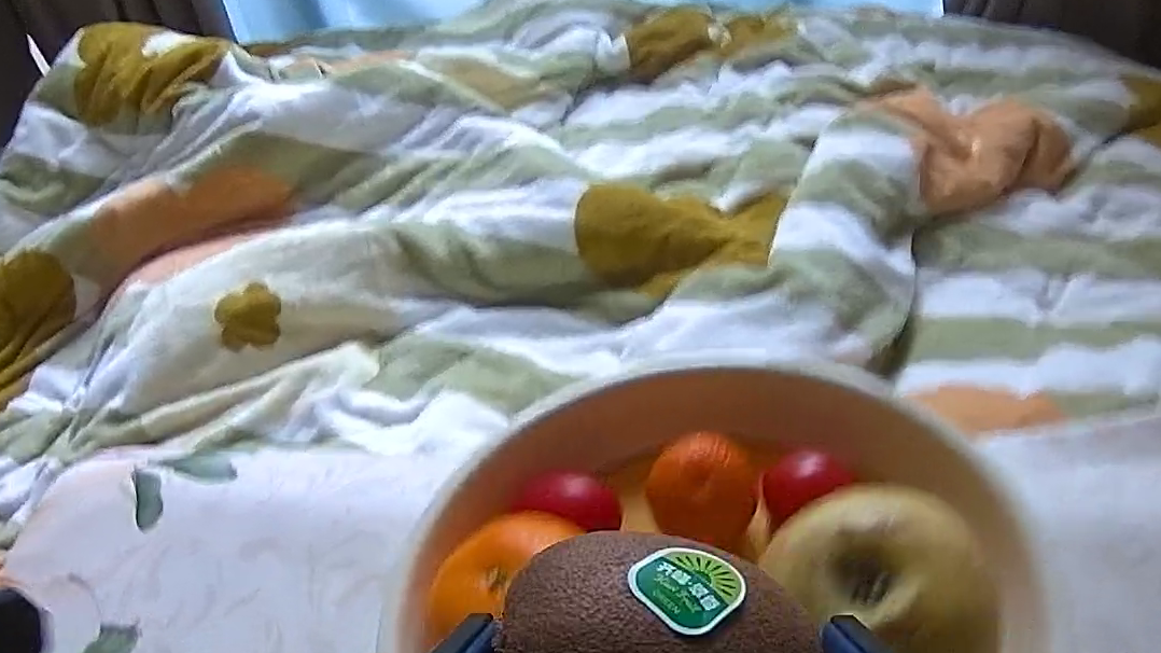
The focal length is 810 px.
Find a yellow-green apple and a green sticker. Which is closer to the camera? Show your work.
Yellow-green apple: pixel (872, 565), depth ≈ 18.6 cm
Green sticker: pixel (688, 591), depth ≈ 12.2 cm
Comparison: 12.2 < 18.6
Closer: green sticker
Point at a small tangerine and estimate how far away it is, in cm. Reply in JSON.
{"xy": [705, 478], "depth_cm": 24.3}
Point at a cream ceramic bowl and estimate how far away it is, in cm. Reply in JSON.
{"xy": [935, 467], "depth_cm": 24.9}
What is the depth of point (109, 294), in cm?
71.2
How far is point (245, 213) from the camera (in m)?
0.726
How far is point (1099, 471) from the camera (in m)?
0.278
